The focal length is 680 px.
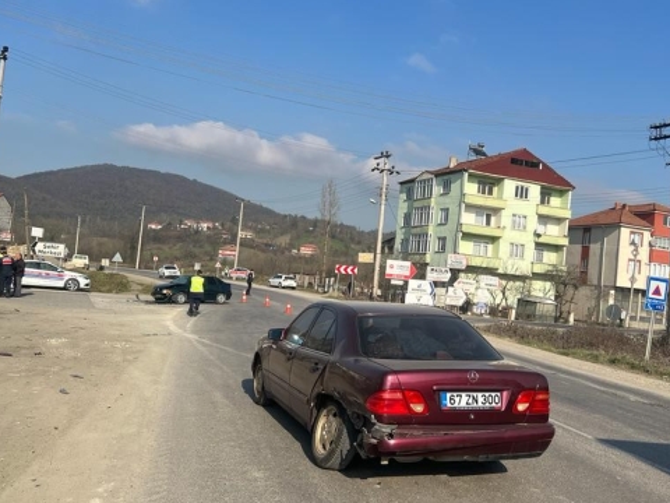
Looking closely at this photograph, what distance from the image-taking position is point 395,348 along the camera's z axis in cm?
574

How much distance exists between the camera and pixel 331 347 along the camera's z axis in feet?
20.1

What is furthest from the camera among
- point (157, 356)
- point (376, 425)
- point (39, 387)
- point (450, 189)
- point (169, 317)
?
point (450, 189)

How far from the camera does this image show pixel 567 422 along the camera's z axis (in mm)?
8719

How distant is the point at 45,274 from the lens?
3398 centimetres

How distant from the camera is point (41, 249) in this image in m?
45.7

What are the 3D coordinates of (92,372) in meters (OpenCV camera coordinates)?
(-3.68, 1.84, 10.52)

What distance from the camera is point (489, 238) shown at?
6881cm

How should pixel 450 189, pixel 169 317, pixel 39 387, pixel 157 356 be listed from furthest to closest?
pixel 450 189 > pixel 169 317 > pixel 157 356 > pixel 39 387

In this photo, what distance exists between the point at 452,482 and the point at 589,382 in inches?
411

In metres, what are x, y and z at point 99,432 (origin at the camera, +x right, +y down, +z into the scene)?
(-2.32, 1.79, 6.85)

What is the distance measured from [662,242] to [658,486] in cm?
7652

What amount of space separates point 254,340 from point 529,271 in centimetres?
5668

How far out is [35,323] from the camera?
1716 cm

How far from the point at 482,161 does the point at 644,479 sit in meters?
67.5

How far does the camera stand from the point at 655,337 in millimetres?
31564

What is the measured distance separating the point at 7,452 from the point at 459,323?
4.14m

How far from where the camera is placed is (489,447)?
5154 mm

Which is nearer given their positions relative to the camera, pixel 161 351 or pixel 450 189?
pixel 161 351

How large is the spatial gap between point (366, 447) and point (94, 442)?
9.33ft

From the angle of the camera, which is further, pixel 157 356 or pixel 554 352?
pixel 554 352

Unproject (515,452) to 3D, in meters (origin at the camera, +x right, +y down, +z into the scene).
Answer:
(1.43, 1.58, 5.27)

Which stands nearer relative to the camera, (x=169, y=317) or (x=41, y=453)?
(x=41, y=453)
